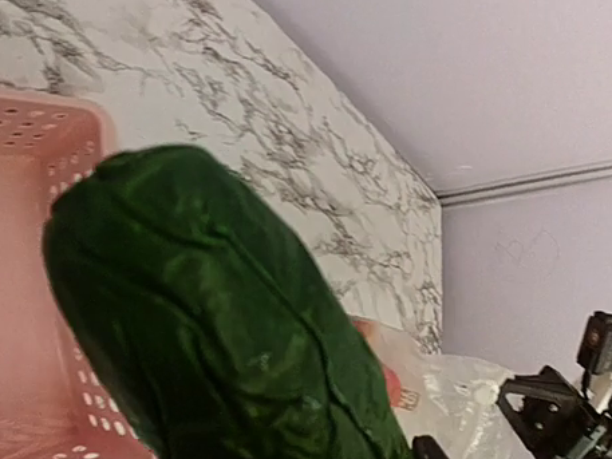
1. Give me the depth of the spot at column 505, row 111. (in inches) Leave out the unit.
27.0
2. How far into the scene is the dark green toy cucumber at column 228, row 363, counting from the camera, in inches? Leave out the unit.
2.2
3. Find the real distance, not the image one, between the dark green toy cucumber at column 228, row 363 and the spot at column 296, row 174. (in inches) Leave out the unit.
18.7
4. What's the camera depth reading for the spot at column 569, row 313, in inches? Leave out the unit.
30.1
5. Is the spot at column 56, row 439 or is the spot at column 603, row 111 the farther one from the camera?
spot at column 603, row 111
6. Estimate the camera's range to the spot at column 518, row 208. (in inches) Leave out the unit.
35.2
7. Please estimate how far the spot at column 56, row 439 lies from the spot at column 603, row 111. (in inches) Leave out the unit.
33.5
